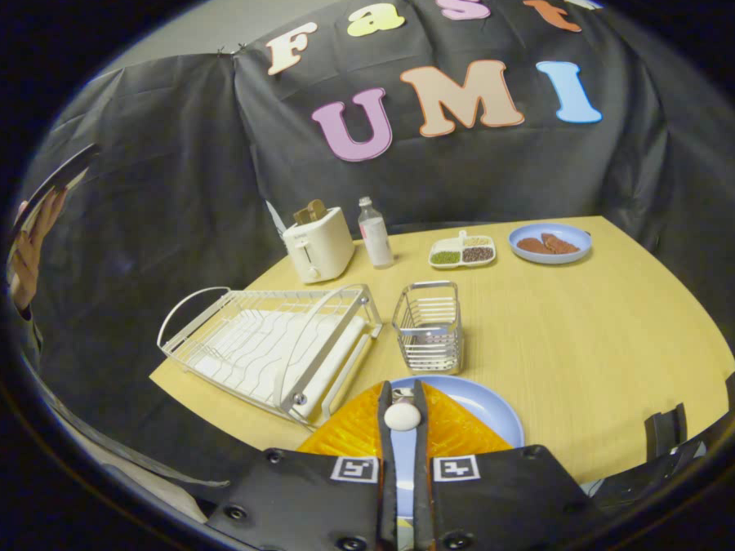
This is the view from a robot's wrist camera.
Q: How far apart, point to point, are the spot at pixel (348, 337) and the spot at pixel (272, 311)?
[A] 11.0in
[B] 3.3in
[C] 6.0in
A: A
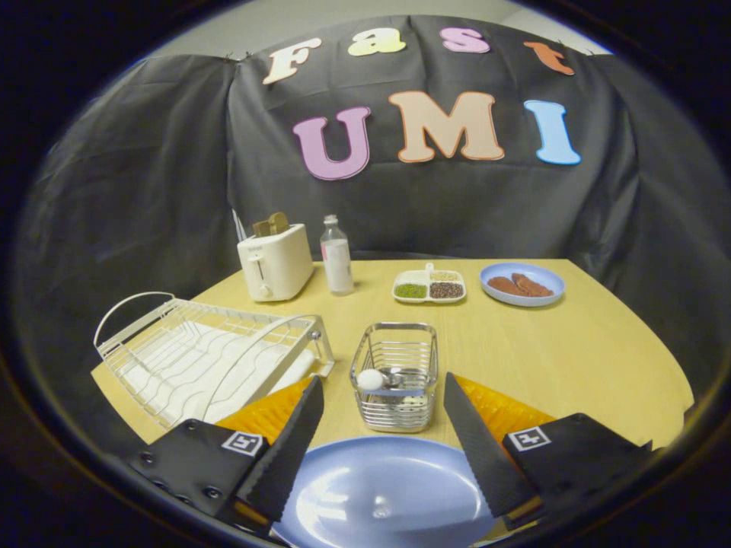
Q: How far apart, point to point, are the spot at pixel (304, 121) and the spot at pixel (335, 202)?
[A] 4.3in
[B] 17.2in
[C] 8.6in
A: B
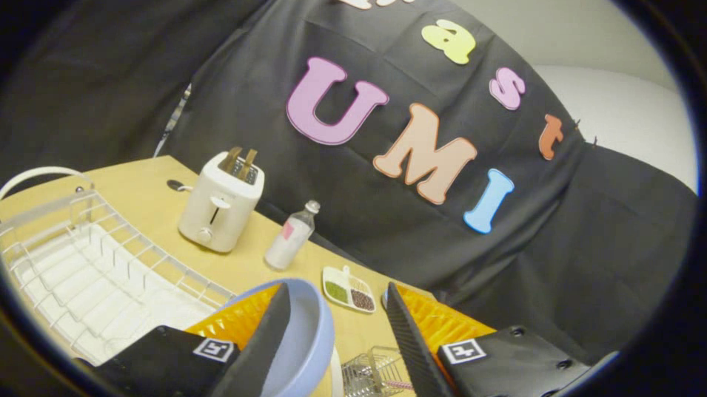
Q: How far apart, point to point, are the spot at pixel (541, 222) and the spot at pixel (339, 38)?
[A] 28.3in
[B] 56.0in
[C] 14.3in
A: B
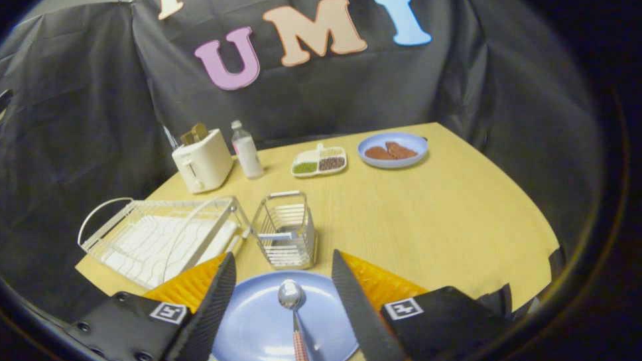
Q: How far apart, point to point, are the spot at pixel (402, 204) and the spot at pixel (215, 115)?
[A] 79.0in
[B] 37.4in
A: B
